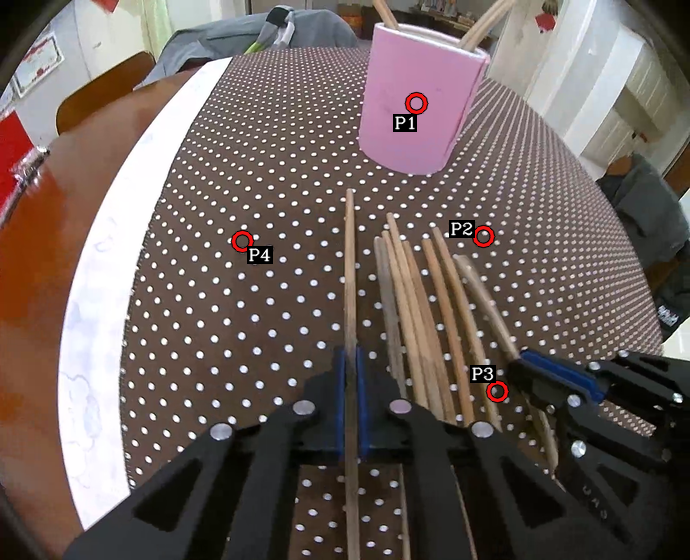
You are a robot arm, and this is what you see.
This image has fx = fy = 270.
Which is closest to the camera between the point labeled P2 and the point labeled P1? The point labeled P1
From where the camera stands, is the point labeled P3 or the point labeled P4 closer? The point labeled P3
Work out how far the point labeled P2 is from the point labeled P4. 17.0 centimetres
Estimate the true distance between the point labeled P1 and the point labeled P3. 18.2 centimetres
